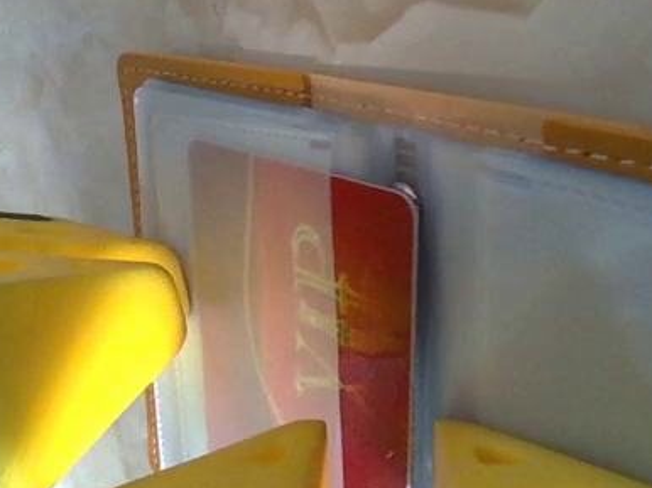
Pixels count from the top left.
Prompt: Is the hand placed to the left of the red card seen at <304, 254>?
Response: No.

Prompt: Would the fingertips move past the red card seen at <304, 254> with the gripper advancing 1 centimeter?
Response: No.

